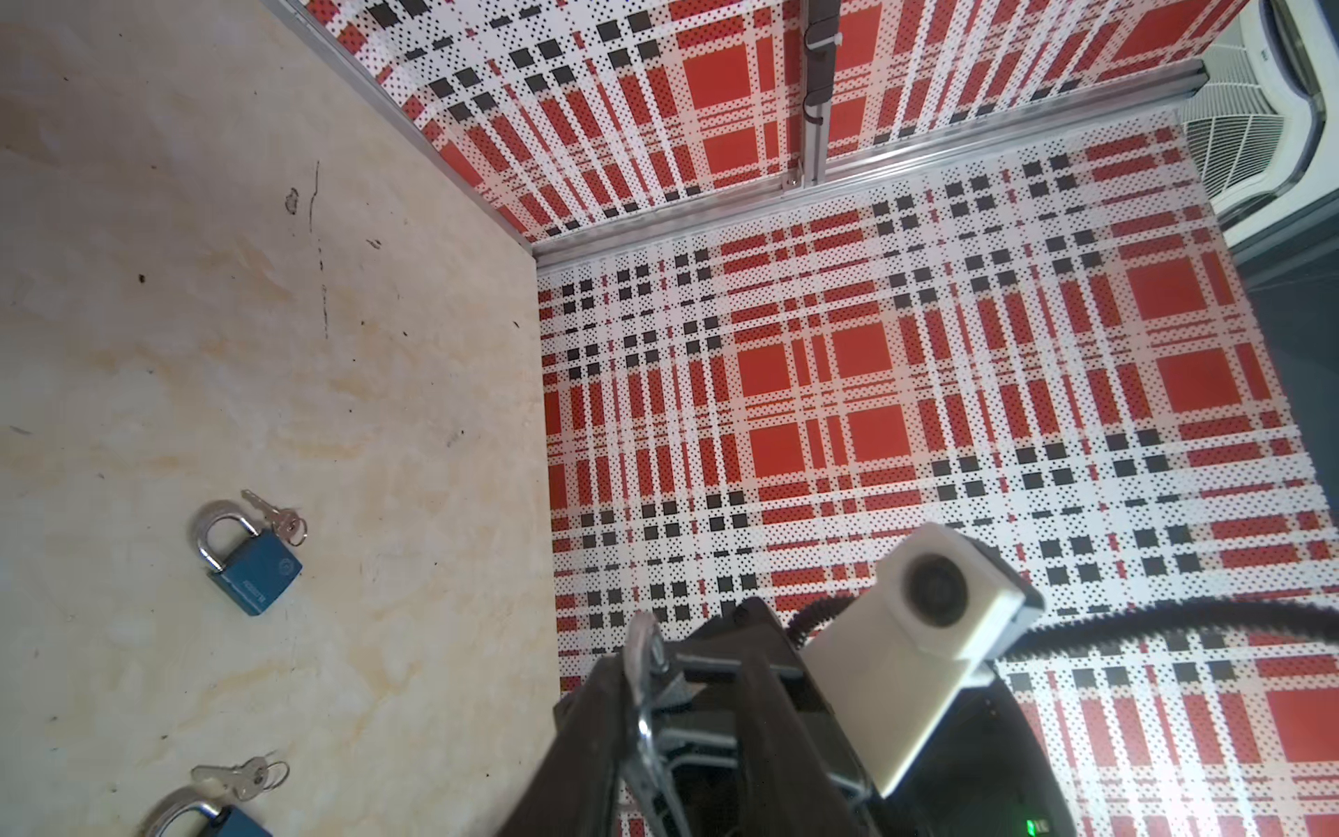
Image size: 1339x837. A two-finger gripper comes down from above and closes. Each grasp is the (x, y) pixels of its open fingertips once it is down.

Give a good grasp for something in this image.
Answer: [[193, 598], [284, 518]]

